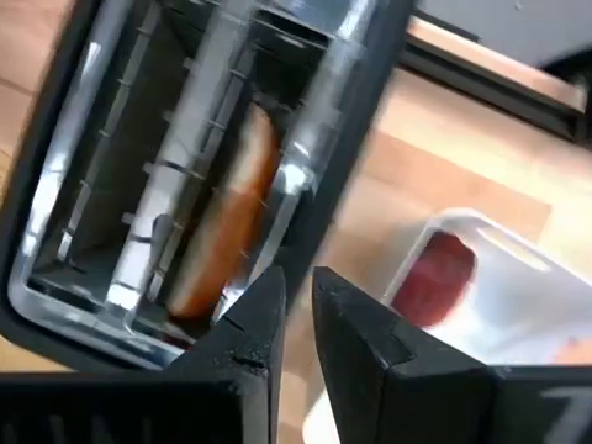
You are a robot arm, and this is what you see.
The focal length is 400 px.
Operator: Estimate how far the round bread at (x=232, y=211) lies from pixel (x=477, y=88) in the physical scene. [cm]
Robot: 27.0 cm
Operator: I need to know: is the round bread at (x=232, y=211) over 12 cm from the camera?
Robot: yes
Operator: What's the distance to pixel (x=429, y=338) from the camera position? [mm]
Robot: 70 mm
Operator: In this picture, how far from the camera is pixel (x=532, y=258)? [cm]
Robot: 35.4 cm
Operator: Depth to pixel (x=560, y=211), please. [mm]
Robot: 356 mm
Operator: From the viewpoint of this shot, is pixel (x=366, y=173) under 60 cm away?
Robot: yes
